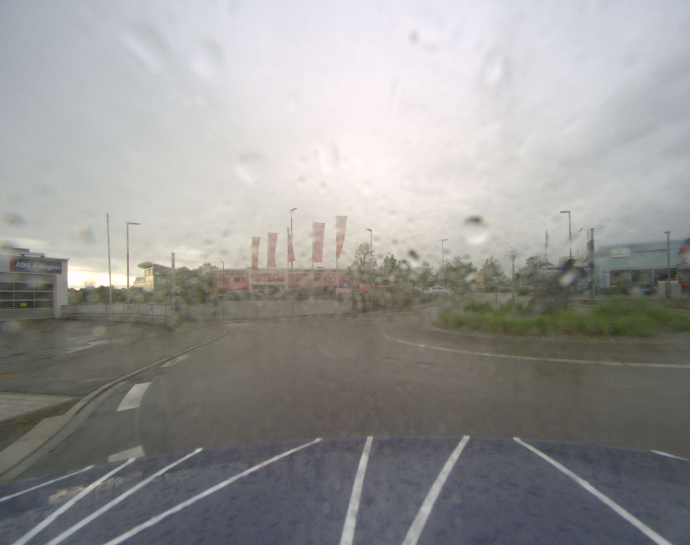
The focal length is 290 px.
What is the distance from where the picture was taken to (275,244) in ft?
123

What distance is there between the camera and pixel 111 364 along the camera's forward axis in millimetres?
8101

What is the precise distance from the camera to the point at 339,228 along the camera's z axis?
99.0ft

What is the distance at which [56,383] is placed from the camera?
6.26 meters

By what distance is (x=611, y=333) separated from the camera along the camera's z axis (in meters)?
7.30

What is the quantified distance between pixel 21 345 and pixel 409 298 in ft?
86.8

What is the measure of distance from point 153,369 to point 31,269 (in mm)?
24488

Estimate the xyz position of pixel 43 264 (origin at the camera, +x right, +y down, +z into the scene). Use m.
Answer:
(-22.72, -0.51, 24.18)

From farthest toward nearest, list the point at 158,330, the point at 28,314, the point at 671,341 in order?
the point at 28,314 > the point at 158,330 > the point at 671,341

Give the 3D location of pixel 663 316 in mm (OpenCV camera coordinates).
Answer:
(9678, 1313, 7672)

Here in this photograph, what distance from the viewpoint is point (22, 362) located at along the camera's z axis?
28.6ft

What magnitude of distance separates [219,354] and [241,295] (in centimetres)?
3496

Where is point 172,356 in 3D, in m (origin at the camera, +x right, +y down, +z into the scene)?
(-5.13, 2.56, 8.97)

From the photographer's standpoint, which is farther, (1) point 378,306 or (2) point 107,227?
(1) point 378,306

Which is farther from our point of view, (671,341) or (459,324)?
(459,324)

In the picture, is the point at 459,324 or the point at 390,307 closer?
the point at 459,324

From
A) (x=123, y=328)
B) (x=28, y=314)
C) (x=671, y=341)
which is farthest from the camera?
(x=28, y=314)

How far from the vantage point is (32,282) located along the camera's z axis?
77.9 ft

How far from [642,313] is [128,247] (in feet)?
96.2

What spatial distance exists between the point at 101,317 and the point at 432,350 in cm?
2427

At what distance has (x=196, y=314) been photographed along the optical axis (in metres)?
47.2

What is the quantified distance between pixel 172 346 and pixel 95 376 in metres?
4.23

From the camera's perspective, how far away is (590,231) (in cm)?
2339
